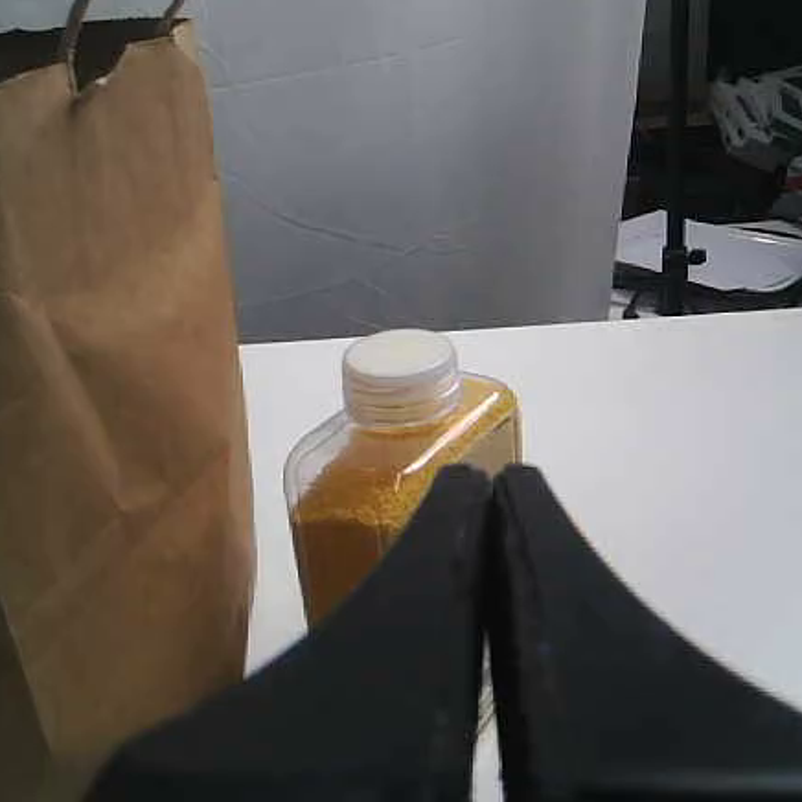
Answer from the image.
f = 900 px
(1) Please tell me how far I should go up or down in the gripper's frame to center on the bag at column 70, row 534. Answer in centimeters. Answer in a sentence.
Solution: Move the gripper 6.6cm down.
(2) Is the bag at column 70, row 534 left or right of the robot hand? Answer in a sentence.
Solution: I'm going with left.
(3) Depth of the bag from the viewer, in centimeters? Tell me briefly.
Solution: Looks like 24.7cm.
